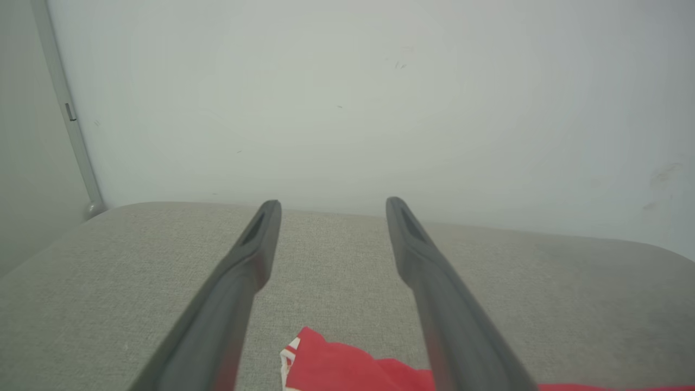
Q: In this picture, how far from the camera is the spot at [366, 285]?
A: 313 mm
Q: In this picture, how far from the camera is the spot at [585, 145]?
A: 601 mm
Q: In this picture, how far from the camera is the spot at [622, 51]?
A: 519 mm
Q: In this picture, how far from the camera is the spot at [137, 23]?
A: 481 mm
